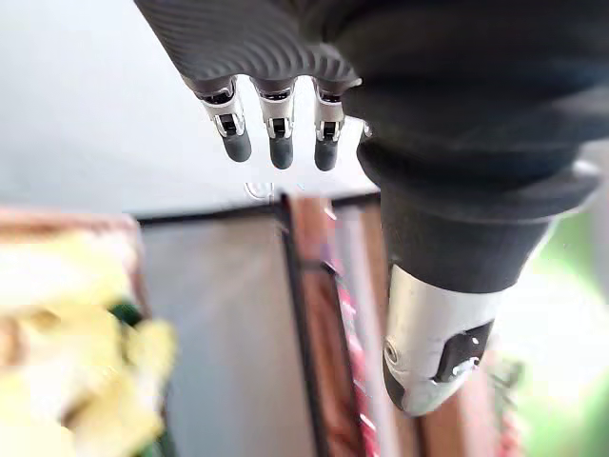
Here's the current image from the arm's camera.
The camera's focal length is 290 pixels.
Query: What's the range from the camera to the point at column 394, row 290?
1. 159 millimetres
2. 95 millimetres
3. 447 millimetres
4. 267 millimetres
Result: 2
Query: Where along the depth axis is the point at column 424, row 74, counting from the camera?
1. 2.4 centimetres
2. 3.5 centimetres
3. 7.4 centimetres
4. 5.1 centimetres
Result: 4
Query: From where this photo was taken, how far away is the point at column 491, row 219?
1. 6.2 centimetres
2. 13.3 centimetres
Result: 1
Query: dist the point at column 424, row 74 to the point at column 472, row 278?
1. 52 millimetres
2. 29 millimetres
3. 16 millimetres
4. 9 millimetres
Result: 1
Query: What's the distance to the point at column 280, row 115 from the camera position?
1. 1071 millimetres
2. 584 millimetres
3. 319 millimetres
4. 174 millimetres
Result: 4
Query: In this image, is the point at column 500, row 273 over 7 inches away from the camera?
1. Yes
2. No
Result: 2
